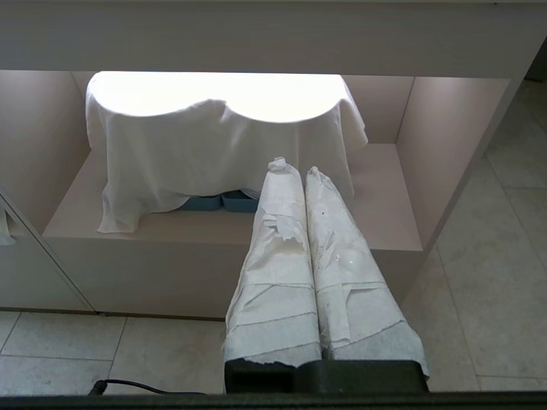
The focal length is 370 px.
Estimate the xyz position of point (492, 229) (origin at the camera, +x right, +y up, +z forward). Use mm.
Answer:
(773, -85, 1297)

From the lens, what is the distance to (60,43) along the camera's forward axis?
0.454 meters

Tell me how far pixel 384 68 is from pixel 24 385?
1158 millimetres

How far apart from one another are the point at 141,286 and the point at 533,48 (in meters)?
0.915

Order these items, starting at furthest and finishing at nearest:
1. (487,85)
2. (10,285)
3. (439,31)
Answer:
(10,285) > (487,85) > (439,31)

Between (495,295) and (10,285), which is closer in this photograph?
(10,285)

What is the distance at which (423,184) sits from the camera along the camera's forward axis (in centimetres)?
76.3

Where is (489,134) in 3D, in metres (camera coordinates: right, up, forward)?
(0.312, 0.103, 0.532)

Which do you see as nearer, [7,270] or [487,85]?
[487,85]

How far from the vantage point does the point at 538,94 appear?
1774mm

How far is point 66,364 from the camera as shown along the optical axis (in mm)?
1006

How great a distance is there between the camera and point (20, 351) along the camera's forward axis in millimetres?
1027

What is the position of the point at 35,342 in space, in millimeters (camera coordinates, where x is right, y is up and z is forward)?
(-682, -395, 1041)

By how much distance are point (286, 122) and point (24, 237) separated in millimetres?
620

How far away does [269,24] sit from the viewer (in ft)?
1.392

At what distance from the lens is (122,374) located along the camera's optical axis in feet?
3.251

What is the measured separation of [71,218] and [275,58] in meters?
0.621

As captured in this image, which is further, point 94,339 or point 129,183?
point 94,339

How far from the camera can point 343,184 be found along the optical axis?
2.496 ft

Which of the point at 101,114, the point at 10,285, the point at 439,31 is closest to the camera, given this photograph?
the point at 439,31

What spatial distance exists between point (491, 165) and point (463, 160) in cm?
106.4

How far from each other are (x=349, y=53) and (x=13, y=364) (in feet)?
3.832

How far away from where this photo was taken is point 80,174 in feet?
2.986
